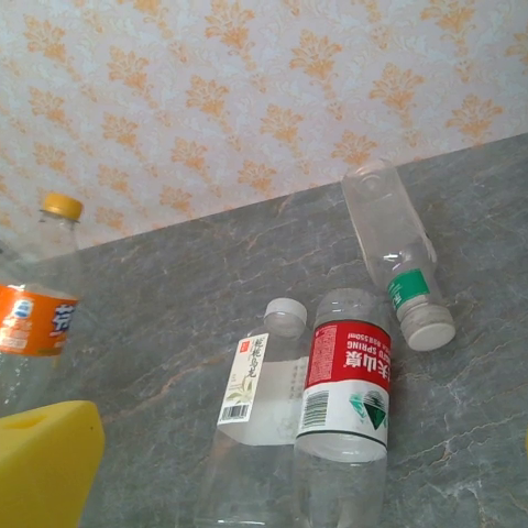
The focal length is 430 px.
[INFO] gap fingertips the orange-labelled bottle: 30 centimeters
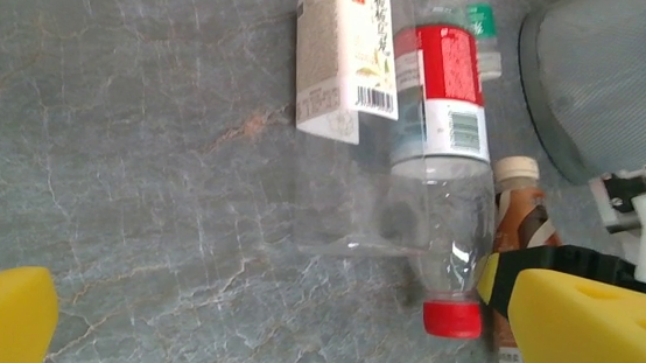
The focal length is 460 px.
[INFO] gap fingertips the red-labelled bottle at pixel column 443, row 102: 22 centimeters
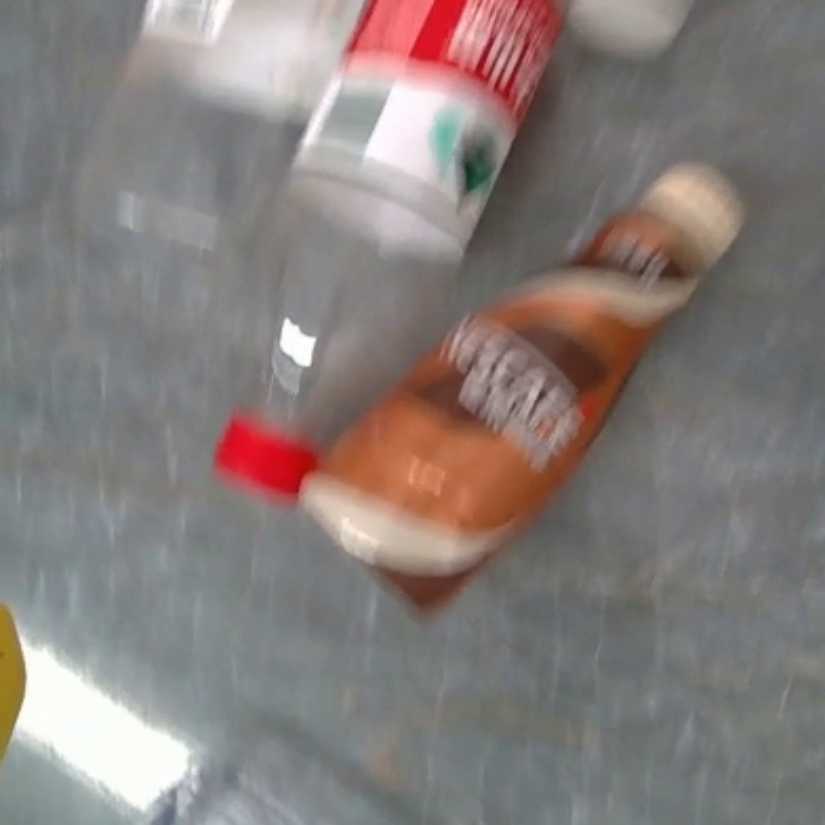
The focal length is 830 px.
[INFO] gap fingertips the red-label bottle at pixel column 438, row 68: 20 centimeters
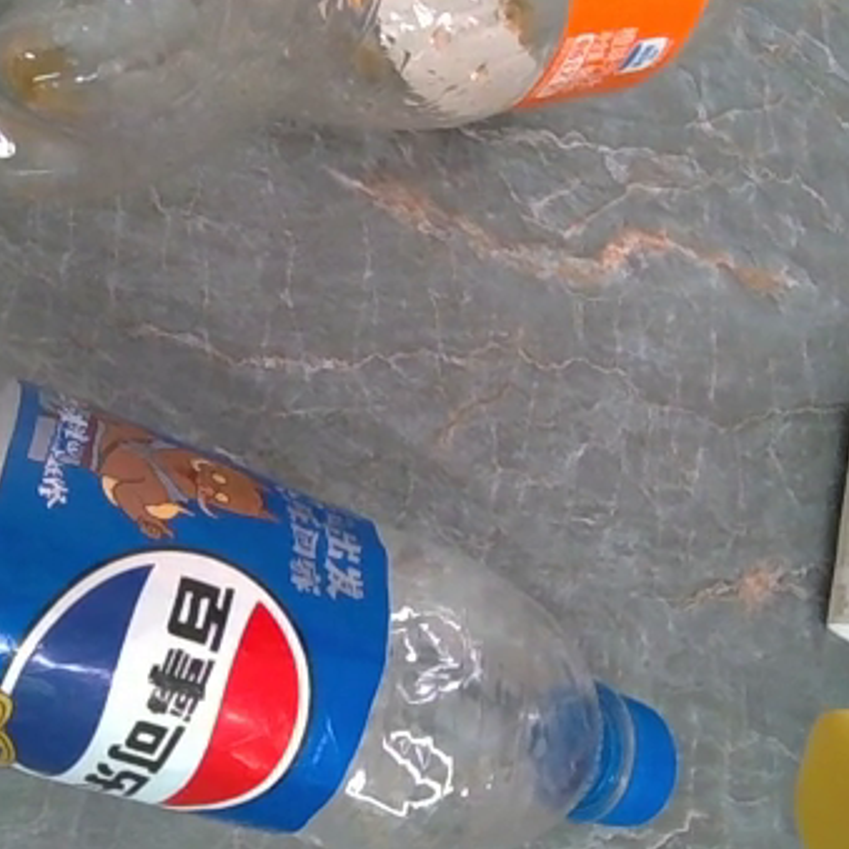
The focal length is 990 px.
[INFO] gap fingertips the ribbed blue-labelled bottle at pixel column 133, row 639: 7 centimeters
